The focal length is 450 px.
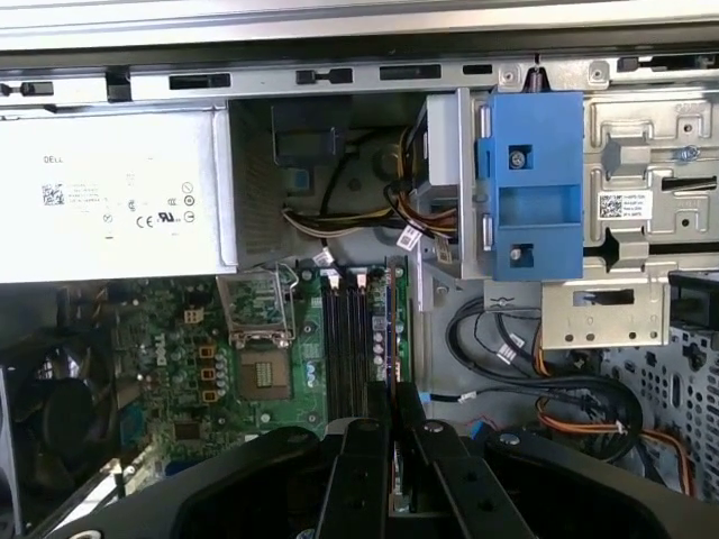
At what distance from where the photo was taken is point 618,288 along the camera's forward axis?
0.21m

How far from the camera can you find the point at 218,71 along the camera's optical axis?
193mm

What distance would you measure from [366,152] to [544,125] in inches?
7.15

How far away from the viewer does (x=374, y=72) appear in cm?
19.3

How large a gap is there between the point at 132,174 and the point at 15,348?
0.412 feet

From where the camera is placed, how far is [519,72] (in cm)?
19.3

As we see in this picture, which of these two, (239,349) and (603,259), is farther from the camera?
(239,349)

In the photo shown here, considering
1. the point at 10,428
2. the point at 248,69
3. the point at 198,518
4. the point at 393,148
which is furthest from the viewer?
the point at 393,148

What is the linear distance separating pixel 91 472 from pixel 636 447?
1.158 feet

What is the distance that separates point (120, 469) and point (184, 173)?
0.27 metres

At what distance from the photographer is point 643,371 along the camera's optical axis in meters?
0.29

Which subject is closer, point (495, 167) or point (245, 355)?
point (495, 167)

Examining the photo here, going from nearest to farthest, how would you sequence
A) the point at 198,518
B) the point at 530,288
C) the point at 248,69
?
the point at 198,518 < the point at 248,69 < the point at 530,288

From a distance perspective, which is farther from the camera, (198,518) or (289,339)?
(289,339)

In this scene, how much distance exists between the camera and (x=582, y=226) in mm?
197

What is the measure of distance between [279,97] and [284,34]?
25 millimetres

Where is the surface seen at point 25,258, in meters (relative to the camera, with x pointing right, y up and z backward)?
(-0.161, 0.008, -0.211)

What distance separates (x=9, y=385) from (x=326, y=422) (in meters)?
0.22

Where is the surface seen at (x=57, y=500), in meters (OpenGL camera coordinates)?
(-0.173, -0.129, -0.252)

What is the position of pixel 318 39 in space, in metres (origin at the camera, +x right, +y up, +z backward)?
(-0.018, 0.100, -0.188)

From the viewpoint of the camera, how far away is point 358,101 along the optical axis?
0.21 metres

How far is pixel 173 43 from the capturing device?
0.618 feet

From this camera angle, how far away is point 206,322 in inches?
14.12
